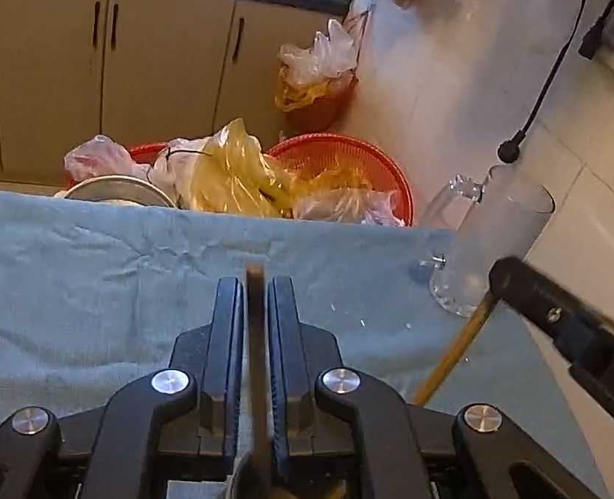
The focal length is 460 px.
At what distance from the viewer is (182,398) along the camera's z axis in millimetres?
78

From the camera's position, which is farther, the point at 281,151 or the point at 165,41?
the point at 165,41

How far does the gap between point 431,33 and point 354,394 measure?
0.926 m

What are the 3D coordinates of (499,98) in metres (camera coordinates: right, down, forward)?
(0.324, -0.234, 0.675)

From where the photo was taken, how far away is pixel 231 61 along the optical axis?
4.105 feet

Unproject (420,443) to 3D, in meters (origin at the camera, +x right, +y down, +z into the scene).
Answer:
(0.021, 0.035, 0.075)

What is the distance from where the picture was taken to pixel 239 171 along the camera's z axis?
0.745m

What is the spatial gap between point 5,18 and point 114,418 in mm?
1381

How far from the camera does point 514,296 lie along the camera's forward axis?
0.574ft

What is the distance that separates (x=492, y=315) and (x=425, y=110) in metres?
0.527

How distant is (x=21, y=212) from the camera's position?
0.396m

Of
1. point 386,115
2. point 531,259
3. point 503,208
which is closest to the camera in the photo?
point 503,208

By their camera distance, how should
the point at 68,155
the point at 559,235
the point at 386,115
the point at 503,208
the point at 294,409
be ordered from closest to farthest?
the point at 294,409 < the point at 503,208 < the point at 559,235 < the point at 68,155 < the point at 386,115

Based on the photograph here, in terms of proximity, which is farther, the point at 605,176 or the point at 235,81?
the point at 235,81

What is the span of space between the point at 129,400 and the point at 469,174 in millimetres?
768

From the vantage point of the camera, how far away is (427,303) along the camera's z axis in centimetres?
48.0

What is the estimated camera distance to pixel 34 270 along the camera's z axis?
357 mm

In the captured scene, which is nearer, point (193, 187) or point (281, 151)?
point (193, 187)

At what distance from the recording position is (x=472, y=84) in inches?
29.01

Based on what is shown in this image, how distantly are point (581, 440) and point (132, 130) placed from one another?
4.583 ft

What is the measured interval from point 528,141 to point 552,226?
0.137m

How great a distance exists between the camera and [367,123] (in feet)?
3.703

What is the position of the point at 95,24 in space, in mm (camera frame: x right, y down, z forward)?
(-589, -621, 1062)
